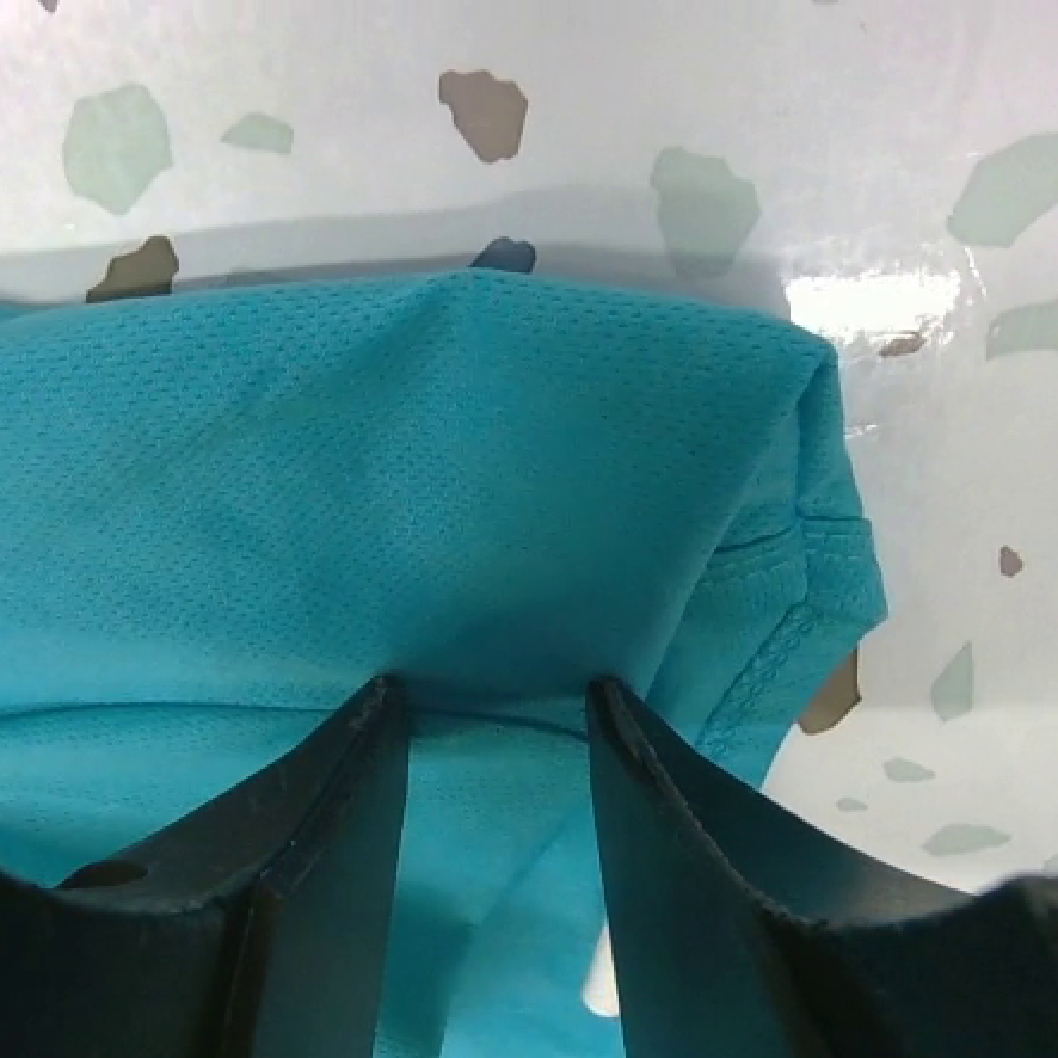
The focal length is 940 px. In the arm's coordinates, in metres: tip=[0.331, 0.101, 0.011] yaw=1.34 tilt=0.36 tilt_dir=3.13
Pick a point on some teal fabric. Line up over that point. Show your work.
Teal fabric: pixel (63, 562)
Where the gripper would land: (495, 700)
Offset right in the picture ≈ -0.062 m
Offset up in the picture ≈ 0.025 m
Picture right, in the arm's axes = (cos(yaw), sin(yaw)) = (cos(1.34), sin(1.34)) = (0.229, 0.973)
Picture up, in the arm's axes = (-sin(yaw), cos(yaw)) = (-0.973, 0.229)
Move = offset right × picture right + offset up × picture up = -0.062 × (0.229, 0.973) + 0.025 × (-0.973, 0.229) = (-0.039, -0.055) m
Target = tip + move = (0.331, 0.101) + (-0.039, -0.055) = (0.292, 0.046) m
Distance to move = √((-0.039)² + (-0.055)²) = 0.067 m
Lined up to begin with (within 0.02 m)? 0.067 ≥ 0.02, so no
